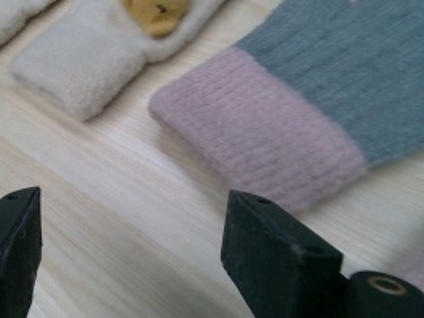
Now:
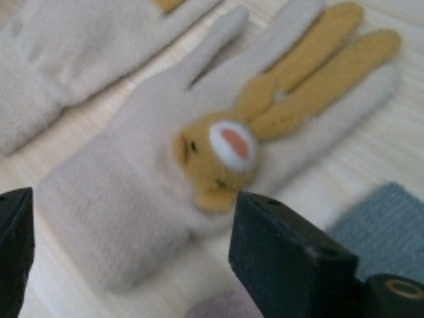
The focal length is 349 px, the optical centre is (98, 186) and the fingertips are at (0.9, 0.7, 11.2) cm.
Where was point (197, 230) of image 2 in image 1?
[151, 55]
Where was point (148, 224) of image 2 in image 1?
[107, 54]
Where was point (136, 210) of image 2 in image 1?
[96, 48]
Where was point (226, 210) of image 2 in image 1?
[171, 30]
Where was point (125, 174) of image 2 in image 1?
[84, 33]
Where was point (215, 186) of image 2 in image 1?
[157, 11]
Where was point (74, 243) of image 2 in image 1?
[45, 82]
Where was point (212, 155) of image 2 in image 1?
out of view
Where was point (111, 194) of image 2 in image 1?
[73, 47]
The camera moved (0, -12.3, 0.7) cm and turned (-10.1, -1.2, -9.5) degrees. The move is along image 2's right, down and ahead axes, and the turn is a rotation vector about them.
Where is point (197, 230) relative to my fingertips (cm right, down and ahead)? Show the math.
Same point in image 1: (151, 55)
Lens distortion: small
With the camera's turn undone = (151, 55) rotated by (10.1, 1.2, 9.5) degrees = (192, -9)
Shift in y = -9 - 230 = -239 px
Pixels from centre = -9 - 186 = -195 px
Depth = (focal length * move down - pixels from centre * move ahead) / shift = (349 * (-12.3) - (-195) * 0.7) / (-239) = (-4292.7 - (-136.5)) / (-239) = -4156.2 / (-239) = 17.4 cm
Right of the camera = (x - centre x) * depth / focal length = (197 - 98) * 17.4 / 349 = 4.9 cm
Down from the camera = (y - centre y) * depth / focal length = (230 - 186) * 17.4 / 349 = 2.2 cm
Offset = (right, down, depth) - fingertips = (4.9, 2.2, 17.4) - (0.9, 0.7, 11.2) = (4.0, 1.5, 6.2) cm
Between the fingers? no
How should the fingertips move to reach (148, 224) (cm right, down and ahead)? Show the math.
Same point in image 1: (107, 54)
Lens distortion: small
With the camera's turn undone = (107, 54) rotated by (10.1, 1.2, 9.5) degrees = (144, -18)
Shift in y = -18 - 224 = -242 px
Pixels from centre = -18 - 186 = -204 px
Depth = (focal length * move down - pixels from centre * move ahead) / shift = (349 * (-12.3) - (-204) * 0.7) / (-242) = (-4292.7 - (-142.8)) / (-242) = -4149.9 / (-242) = 17.1 cm
Right of the camera = (x - centre x) * depth / focal length = (148 - 98) * 17.1 / 349 = 2.4 cm
Down from the camera = (y - centre y) * depth / focal length = (224 - 186) * 17.1 / 349 = 1.9 cm
Offset = (right, down, depth) - fingertips = (2.4, 1.9, 17.1) - (0.9, 0.7, 11.2) = (1.5, 1.2, 5.9) cm
Between the fingers? no
